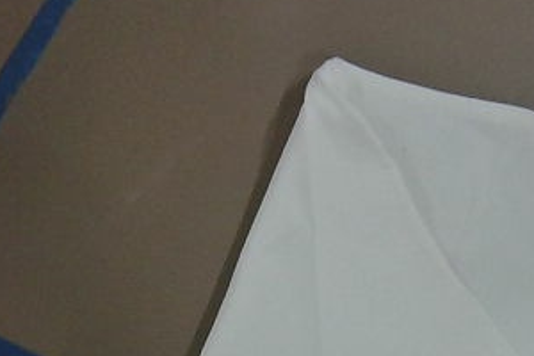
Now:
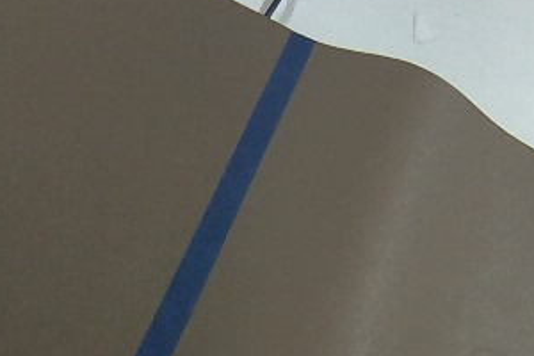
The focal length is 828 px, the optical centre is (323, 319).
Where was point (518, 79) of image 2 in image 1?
out of view
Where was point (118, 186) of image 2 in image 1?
out of view
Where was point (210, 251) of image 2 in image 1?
out of view
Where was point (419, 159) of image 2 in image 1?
out of view
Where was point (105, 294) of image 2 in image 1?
out of view
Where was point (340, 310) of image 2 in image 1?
out of view
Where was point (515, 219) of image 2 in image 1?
out of view
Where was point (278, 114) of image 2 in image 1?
out of view
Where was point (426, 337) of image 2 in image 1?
out of view
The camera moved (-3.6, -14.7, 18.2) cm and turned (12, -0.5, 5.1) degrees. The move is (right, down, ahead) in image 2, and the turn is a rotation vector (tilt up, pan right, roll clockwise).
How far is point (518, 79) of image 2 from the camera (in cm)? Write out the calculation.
In image 1: out of view, so can't triangulate
Estimated depth ≈ 50.9 cm
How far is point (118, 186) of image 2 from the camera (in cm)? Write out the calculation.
In image 1: out of view, so can't triangulate
Estimated depth ≈ 27.0 cm
